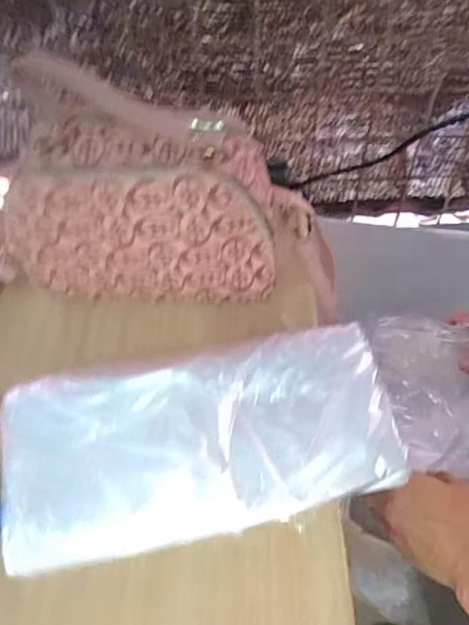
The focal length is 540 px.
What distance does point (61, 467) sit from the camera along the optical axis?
371 mm

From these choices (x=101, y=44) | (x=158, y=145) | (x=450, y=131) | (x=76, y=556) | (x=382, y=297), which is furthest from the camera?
(x=382, y=297)

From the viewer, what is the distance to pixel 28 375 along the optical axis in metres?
0.492

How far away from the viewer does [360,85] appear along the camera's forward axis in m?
0.530

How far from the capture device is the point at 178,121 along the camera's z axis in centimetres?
39.3

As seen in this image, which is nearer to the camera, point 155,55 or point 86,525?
point 86,525

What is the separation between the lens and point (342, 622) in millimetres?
368

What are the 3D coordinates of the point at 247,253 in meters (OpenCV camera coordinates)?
(0.011, -0.048, 0.429)

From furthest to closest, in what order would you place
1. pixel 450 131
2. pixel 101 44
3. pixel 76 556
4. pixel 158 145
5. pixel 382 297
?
pixel 382 297, pixel 450 131, pixel 101 44, pixel 158 145, pixel 76 556

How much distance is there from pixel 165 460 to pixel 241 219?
0.182 metres

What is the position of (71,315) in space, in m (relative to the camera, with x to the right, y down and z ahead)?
(-0.151, 0.003, 0.502)

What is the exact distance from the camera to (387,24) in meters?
0.491

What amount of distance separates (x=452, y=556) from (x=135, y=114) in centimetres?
38.3

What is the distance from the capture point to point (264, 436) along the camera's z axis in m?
0.383

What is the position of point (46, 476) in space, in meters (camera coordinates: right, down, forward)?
(-0.127, 0.111, 0.368)

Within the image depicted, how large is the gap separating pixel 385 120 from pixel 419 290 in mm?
275

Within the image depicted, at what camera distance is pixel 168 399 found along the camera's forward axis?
394mm

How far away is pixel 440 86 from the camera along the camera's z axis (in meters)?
0.525

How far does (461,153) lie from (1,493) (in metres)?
0.546

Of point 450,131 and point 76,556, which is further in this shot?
point 450,131

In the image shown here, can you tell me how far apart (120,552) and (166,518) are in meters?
0.037

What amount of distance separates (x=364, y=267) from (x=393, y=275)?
1.72 inches

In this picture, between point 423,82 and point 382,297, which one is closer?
point 423,82
